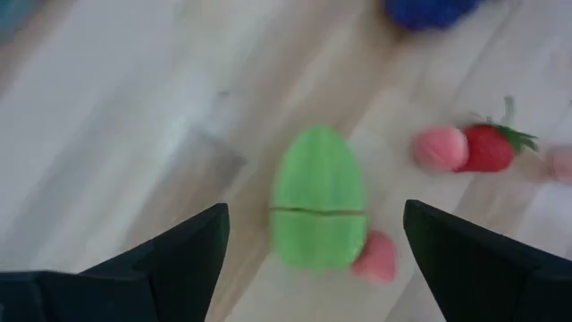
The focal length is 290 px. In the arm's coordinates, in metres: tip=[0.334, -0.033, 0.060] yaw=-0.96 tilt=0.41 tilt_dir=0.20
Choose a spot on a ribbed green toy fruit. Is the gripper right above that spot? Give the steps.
Ribbed green toy fruit: pixel (318, 199)
Going straight down, the gripper lands at: (296, 204)
Gap right in the image ≈ 0.010 m
Gap up in the image ≈ 0.002 m
Image right, in the arm's axes = (cos(yaw), sin(yaw)) = (cos(-0.96), sin(-0.96)) = (0.574, -0.819)
Image up, in the arm's axes = (-sin(yaw), cos(yaw)) = (0.819, 0.574)
Move = gap right · image right + gap up · image up = 0.010 · (0.574, -0.819) + 0.002 · (0.819, 0.574) = (0.007, -0.007) m
Goal = tip + move = (0.334, -0.033) + (0.007, -0.007) = (0.341, -0.040) m
Length of the move = √(0.007² + (-0.007)²) = 0.010 m
Lined up (within 0.02 m)? 0.010 < 0.02, so yes
